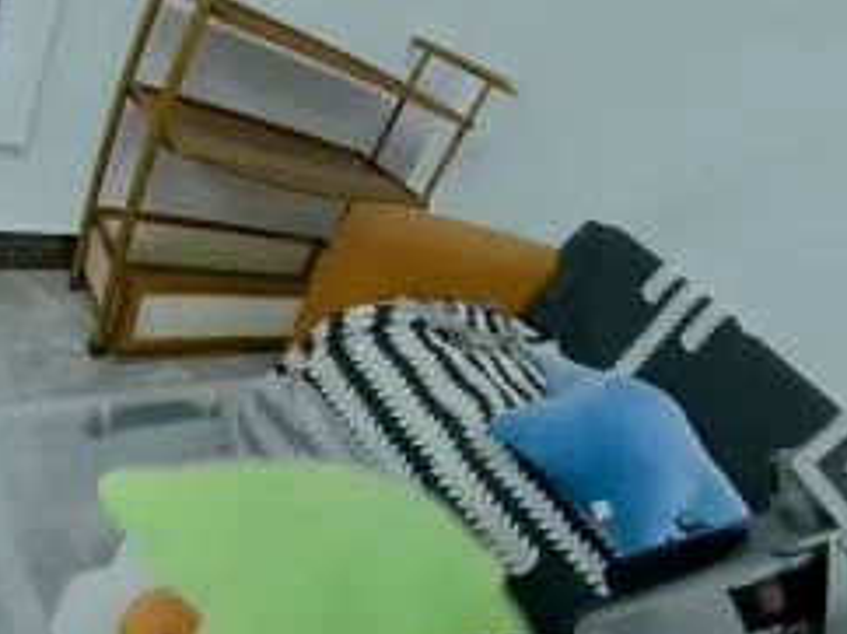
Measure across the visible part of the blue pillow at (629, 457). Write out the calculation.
Real size ≈ 18.4 cm
Edges: (582, 508), (678, 406)
Size in pixels = √((678 − 582)² + (508 − 406)²) = 140 px
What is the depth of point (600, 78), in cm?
117.4
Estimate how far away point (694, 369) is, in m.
1.05
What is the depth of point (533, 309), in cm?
113.8
